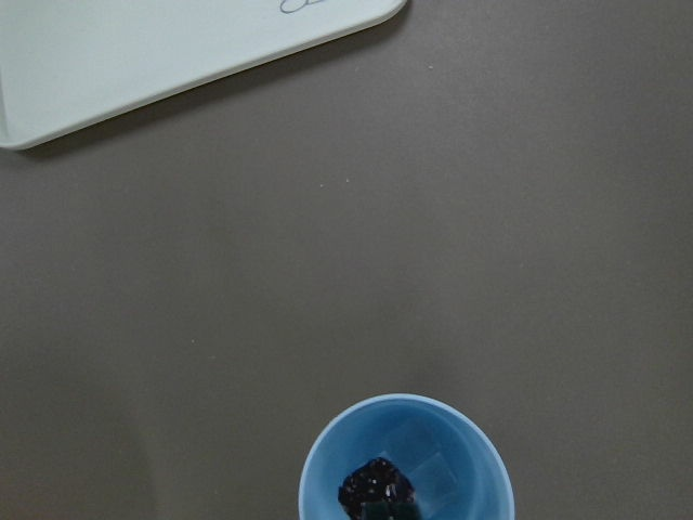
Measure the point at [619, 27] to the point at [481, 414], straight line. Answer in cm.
24.3 centimeters
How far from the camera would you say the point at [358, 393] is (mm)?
273 millimeters
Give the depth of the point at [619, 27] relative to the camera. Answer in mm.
301 millimeters
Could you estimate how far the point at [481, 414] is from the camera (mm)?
262 millimeters
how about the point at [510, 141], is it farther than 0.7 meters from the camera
no
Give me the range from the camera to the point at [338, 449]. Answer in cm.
21.2 centimeters
